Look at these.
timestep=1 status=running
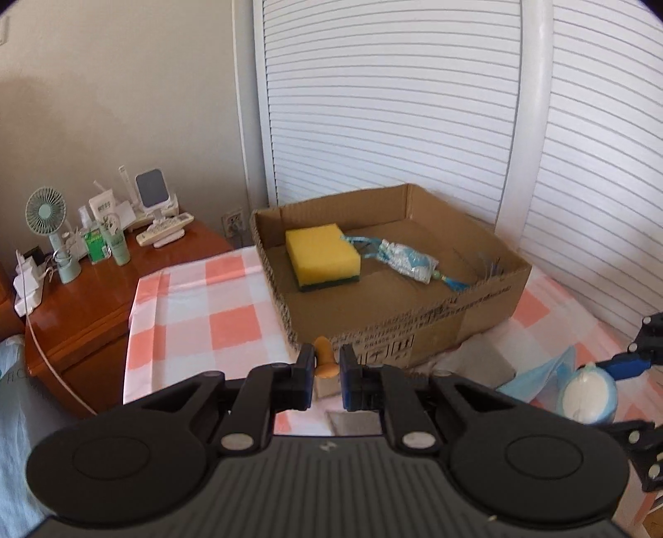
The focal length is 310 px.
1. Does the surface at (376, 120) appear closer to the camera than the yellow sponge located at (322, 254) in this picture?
nope
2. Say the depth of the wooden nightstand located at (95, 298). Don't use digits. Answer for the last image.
forty-five centimetres
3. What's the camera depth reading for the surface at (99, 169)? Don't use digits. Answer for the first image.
sixty-one centimetres
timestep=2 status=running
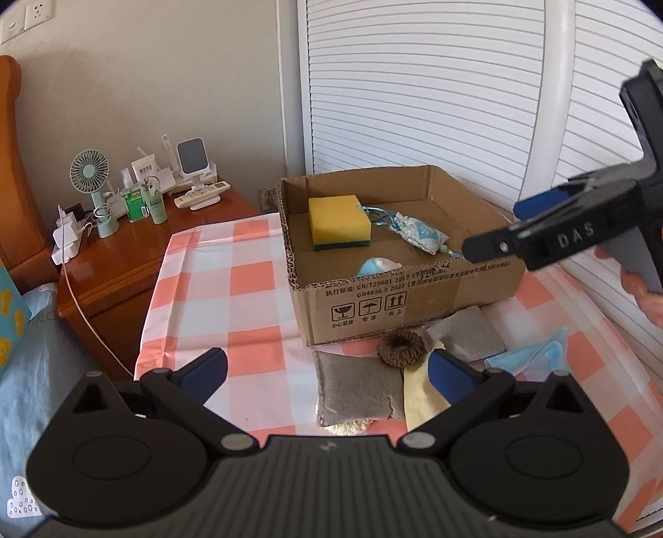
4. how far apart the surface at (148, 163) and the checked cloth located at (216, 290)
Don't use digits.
thirty-eight centimetres
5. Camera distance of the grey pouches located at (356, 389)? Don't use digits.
twenty-two centimetres
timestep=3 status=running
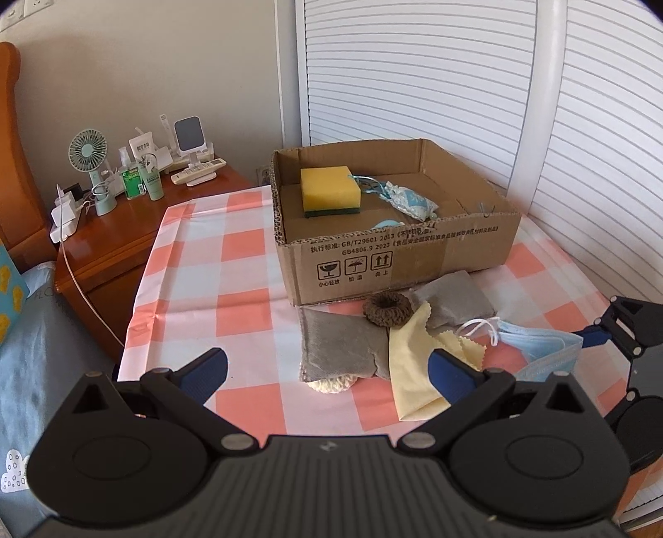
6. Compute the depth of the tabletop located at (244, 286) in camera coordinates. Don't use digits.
thirty-two centimetres
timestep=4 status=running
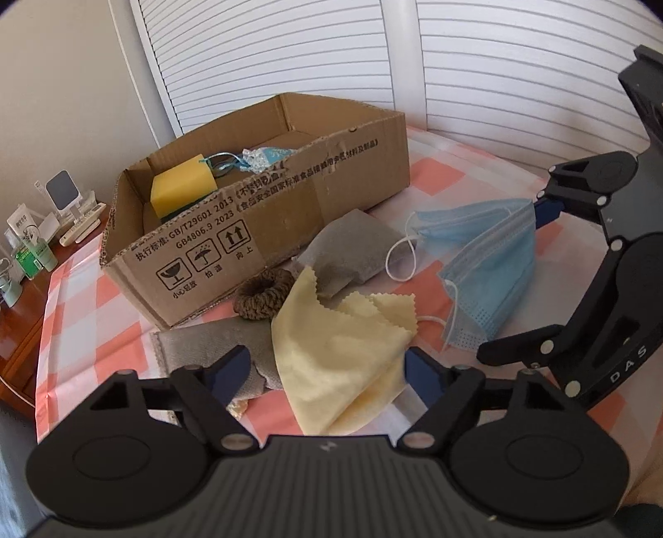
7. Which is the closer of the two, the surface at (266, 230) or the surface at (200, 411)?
the surface at (200, 411)
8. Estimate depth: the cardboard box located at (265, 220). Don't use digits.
twenty centimetres
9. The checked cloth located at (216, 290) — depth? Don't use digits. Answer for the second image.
thirty-five centimetres
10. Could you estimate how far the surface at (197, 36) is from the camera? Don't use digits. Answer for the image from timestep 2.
sixty-one centimetres
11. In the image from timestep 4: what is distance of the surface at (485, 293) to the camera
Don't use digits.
sixteen centimetres
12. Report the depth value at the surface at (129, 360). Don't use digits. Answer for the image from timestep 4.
twenty centimetres
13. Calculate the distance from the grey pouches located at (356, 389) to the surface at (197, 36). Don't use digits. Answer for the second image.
ninety-three centimetres
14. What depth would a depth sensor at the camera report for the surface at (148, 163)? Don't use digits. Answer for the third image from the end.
fifty-three centimetres
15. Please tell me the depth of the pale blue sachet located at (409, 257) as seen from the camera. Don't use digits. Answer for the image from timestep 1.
thirty-four centimetres
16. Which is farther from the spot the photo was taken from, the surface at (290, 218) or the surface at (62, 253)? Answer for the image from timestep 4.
the surface at (62, 253)
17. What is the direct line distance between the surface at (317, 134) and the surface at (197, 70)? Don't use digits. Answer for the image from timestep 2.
forty-three centimetres
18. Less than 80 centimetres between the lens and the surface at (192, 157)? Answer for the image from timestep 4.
yep
